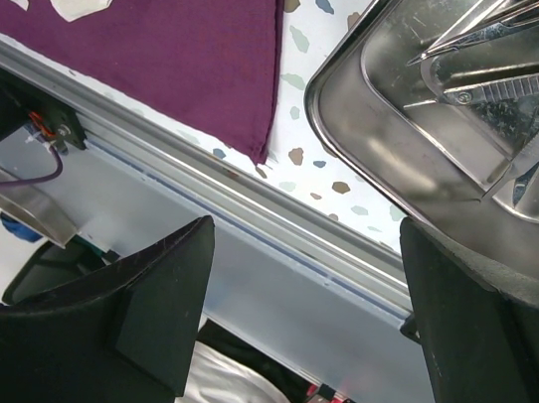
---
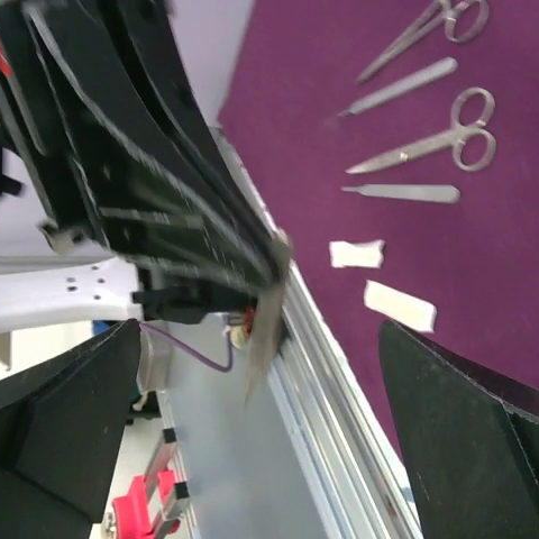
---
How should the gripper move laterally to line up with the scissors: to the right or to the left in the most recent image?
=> right
